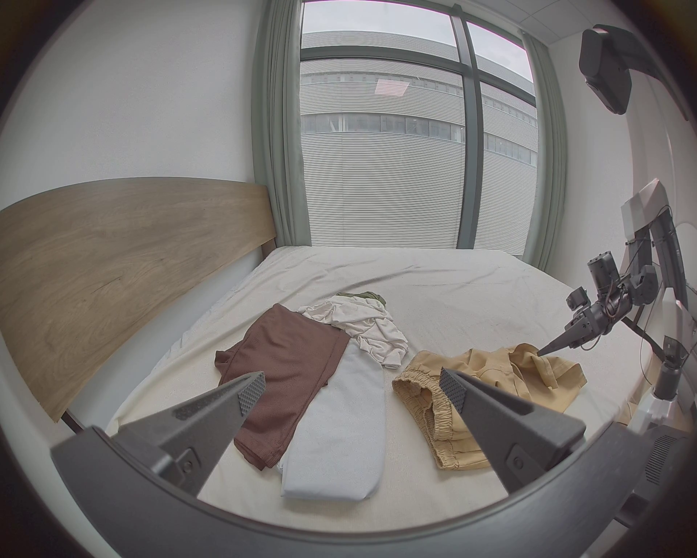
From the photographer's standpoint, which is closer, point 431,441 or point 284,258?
point 431,441

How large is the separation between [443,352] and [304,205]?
1254mm

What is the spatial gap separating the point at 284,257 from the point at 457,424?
3.752 ft

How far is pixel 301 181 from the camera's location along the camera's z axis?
121.5 centimetres

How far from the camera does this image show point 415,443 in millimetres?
245

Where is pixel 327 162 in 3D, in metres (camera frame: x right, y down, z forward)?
(-0.156, -0.882, 1.290)

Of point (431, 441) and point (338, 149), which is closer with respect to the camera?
point (431, 441)

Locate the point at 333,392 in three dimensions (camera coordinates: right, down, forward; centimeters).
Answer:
(-2.8, 22.0, 33.1)

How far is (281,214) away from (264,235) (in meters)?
0.224

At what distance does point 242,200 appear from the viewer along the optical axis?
90.7 centimetres

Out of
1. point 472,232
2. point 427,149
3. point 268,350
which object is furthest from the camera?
point 472,232

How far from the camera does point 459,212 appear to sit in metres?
1.455

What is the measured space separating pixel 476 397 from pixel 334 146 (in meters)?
1.588

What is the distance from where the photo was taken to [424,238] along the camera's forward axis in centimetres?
152.8

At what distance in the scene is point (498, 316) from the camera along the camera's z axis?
21.79 inches

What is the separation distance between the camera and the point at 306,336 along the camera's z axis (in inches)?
17.06

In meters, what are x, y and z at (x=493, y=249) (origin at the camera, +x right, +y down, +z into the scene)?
(1.360, -0.281, 1.482)

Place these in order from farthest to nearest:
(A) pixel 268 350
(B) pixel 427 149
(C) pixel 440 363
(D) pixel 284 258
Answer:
(B) pixel 427 149
(D) pixel 284 258
(A) pixel 268 350
(C) pixel 440 363

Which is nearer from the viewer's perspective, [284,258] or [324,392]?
[324,392]

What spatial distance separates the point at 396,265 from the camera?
1022mm

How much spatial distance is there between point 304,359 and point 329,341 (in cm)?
7.9

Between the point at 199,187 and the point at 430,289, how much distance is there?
3.383 ft

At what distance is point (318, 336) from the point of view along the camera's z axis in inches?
17.32
